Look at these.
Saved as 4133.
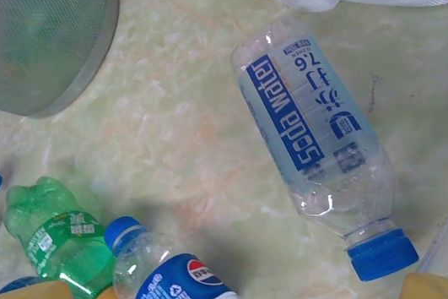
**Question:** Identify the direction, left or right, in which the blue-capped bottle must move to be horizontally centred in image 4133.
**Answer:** left

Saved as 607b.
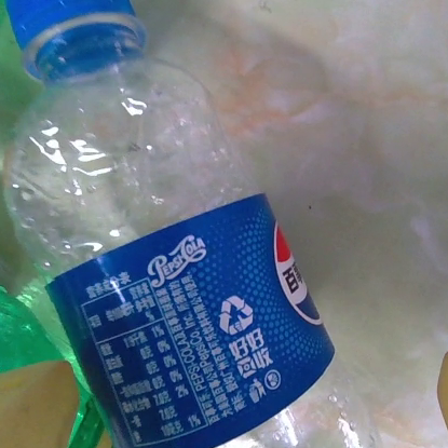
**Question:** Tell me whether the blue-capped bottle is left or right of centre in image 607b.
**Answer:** left

